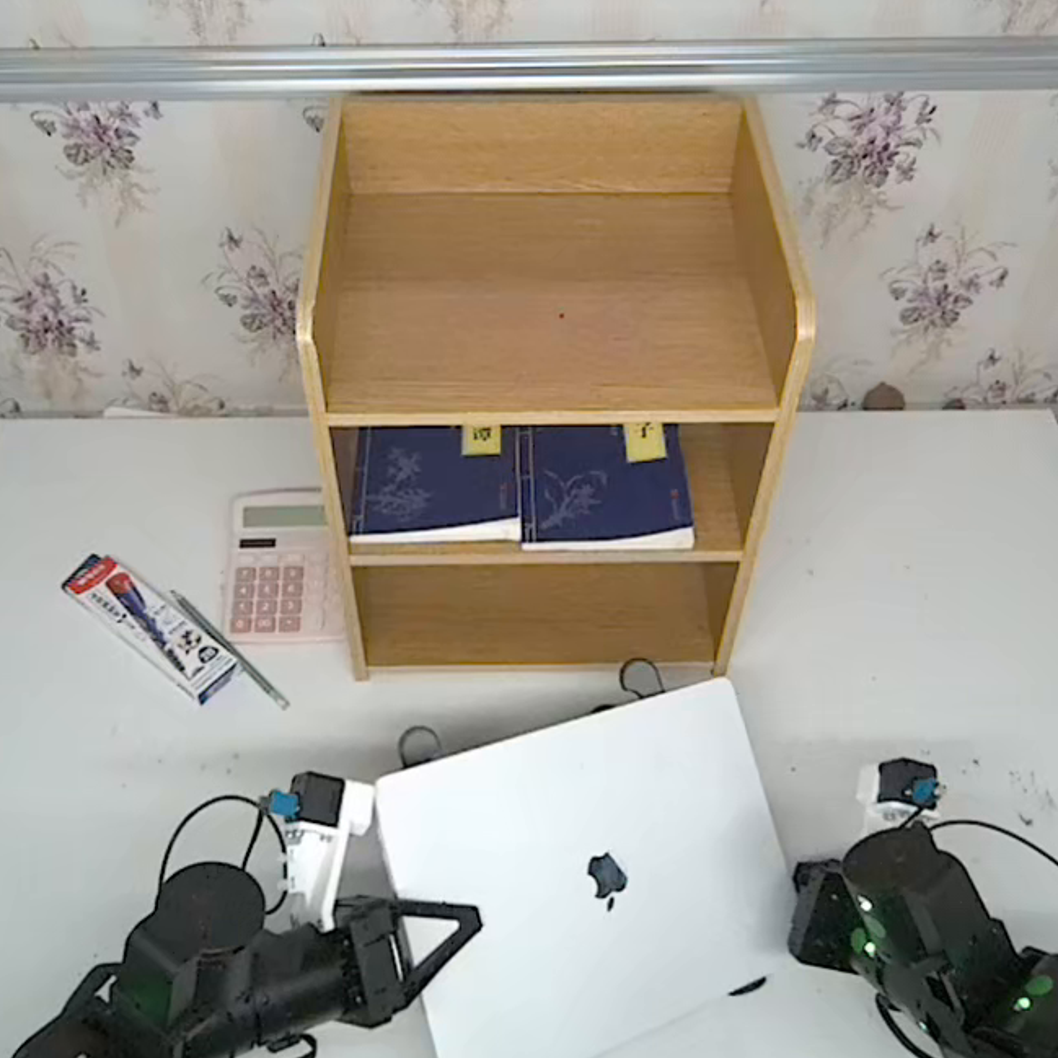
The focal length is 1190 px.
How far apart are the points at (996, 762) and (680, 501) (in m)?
0.36
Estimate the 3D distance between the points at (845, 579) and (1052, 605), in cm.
18.7
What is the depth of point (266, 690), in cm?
102.1
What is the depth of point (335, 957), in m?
0.69
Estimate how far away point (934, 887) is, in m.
0.66
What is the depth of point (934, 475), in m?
1.20
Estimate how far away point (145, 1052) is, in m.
0.61
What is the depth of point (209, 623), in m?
1.06
